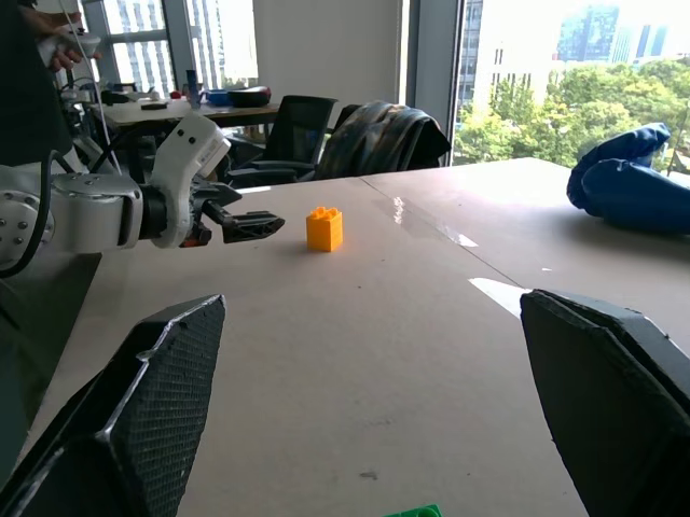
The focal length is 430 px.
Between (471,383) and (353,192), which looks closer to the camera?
(471,383)

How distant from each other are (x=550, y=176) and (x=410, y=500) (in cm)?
69.3

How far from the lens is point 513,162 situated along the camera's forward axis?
34.11 inches

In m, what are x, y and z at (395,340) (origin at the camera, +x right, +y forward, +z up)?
(0.044, 0.335, -0.063)

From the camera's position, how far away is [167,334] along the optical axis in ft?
0.243

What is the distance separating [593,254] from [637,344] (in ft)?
1.498

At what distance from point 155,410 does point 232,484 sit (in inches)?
7.35

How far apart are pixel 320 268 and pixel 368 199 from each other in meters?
0.247

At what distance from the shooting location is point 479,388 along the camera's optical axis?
0.284 m

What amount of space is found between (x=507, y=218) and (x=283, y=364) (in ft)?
1.289

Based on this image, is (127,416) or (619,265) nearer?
(127,416)

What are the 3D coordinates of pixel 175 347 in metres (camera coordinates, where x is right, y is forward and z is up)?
(-0.028, 0.075, -0.015)

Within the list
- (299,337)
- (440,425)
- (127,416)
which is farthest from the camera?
(299,337)

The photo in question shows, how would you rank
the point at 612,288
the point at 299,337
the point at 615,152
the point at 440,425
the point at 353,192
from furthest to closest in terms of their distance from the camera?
1. the point at 353,192
2. the point at 615,152
3. the point at 612,288
4. the point at 299,337
5. the point at 440,425

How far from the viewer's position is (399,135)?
1.036m

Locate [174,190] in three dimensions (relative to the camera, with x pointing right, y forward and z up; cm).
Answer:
(-14.2, 37.3, 6.0)

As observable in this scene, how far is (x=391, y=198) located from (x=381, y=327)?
35.5cm

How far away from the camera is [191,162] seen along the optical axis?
372mm

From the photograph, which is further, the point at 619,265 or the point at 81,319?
the point at 619,265

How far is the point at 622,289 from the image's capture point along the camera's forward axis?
39.3 cm

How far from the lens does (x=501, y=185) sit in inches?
28.31

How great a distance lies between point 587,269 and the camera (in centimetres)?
43.0

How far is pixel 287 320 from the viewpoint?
364mm
